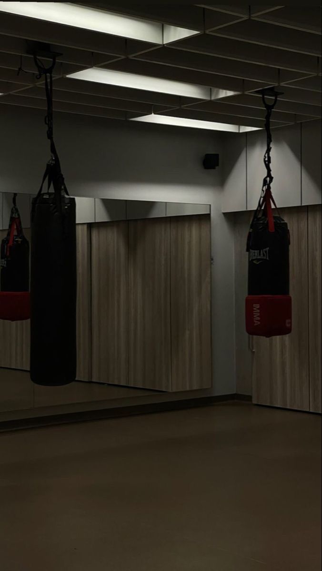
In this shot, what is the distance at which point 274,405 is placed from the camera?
27.3 feet

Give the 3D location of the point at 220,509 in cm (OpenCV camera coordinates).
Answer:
(38, 142, 468)

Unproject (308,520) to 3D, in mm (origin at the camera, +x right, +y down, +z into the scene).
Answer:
(863, 1380, 4340)

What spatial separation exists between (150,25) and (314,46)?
116cm

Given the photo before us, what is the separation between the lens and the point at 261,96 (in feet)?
22.1

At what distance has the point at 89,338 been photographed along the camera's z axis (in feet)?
25.1

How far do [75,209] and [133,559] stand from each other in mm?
1865

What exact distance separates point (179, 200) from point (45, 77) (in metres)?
4.17

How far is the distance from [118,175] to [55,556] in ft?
15.9

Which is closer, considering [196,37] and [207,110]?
[196,37]

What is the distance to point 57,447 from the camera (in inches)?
256

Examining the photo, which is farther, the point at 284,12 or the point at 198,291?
the point at 198,291

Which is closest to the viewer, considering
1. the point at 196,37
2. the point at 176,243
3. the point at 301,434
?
the point at 196,37

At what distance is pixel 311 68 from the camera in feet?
18.9

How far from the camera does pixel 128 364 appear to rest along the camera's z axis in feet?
25.8

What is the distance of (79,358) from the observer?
24.8 ft

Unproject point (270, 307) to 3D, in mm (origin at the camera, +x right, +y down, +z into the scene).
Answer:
(771, 156, 5227)

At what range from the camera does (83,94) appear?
6750 millimetres

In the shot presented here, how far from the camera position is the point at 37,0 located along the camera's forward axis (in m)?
2.28

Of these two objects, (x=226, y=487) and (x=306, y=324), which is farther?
(x=306, y=324)

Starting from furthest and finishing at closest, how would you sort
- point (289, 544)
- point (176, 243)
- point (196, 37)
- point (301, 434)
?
point (176, 243) > point (301, 434) > point (196, 37) > point (289, 544)

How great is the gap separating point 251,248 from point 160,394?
3268 millimetres

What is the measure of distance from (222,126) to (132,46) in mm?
3062
